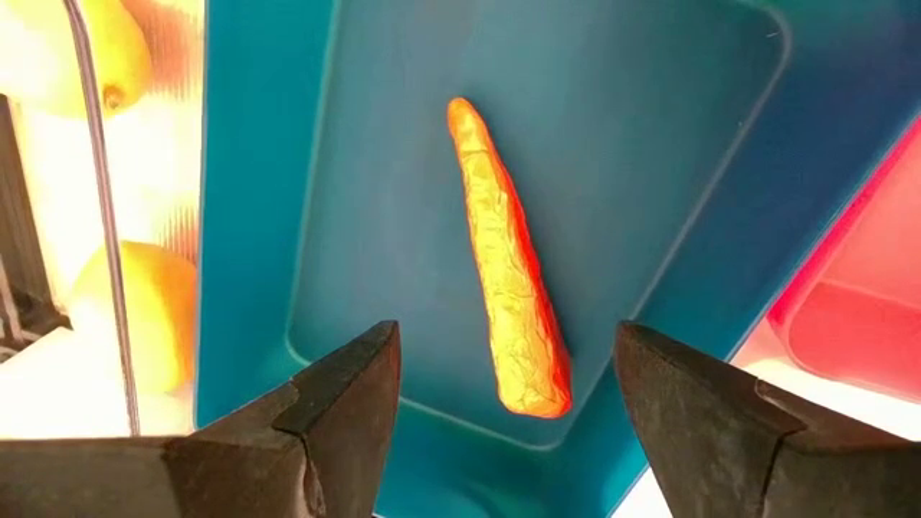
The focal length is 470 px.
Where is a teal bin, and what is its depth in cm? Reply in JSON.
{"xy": [698, 120], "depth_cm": 18.3}
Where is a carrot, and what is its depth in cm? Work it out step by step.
Position in the image: (525, 338)
Opposite edges: (487, 129), (541, 416)
Size in pixels = √((541 - 487)² + (416 - 129)²) = 292 px
Actual size ≈ 12.8 cm
Distance from the camera = focal length · actual size / size in pixels = 470 · 12.8 / 292 = 20.6 cm
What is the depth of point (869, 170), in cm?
12.0
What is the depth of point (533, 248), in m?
0.218
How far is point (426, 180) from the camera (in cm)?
21.4
